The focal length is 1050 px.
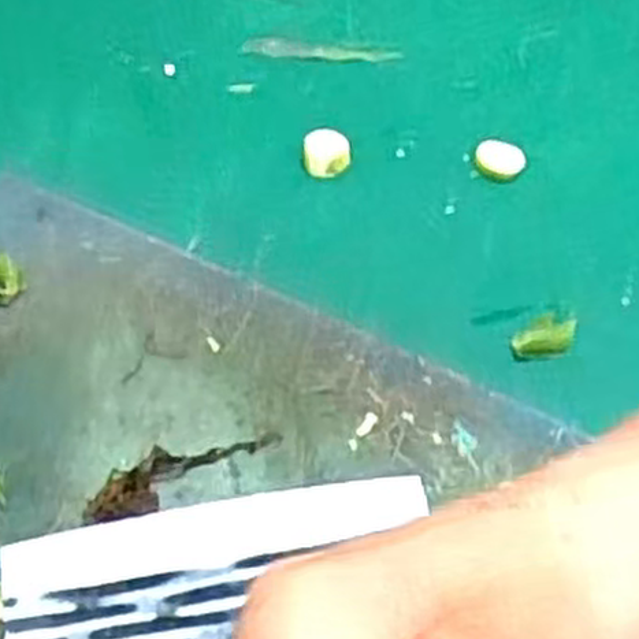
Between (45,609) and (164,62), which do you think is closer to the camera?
(45,609)

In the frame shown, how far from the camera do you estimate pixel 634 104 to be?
67.3cm

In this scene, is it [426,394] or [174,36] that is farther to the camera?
[174,36]

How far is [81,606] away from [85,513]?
4.5cm

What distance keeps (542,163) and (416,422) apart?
8.13 inches

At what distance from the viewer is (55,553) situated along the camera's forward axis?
17.98 inches

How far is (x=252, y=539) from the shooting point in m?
0.462

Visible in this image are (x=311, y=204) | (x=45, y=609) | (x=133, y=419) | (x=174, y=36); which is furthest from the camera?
(x=174, y=36)

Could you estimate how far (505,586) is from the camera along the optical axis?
0.174 metres

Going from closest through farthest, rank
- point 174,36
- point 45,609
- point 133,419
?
point 45,609 → point 133,419 → point 174,36

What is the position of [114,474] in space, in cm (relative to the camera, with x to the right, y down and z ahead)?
(-9.5, 7.2, 47.8)

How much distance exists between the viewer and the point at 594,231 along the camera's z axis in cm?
61.6

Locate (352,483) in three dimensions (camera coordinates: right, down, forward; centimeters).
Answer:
(1.5, 7.5, 48.4)

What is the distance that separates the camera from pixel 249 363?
0.528m

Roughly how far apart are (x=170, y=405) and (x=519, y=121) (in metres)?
0.288

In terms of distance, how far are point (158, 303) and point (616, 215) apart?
0.882 feet

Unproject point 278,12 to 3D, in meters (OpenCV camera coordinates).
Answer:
(-0.028, -0.204, 0.709)

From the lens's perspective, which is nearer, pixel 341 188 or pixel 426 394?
pixel 426 394

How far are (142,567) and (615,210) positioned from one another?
34.5 cm

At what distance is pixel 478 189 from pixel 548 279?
7.3cm

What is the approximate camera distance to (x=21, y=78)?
649 mm

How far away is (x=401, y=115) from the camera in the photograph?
0.655 metres

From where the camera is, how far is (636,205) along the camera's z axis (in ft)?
2.066
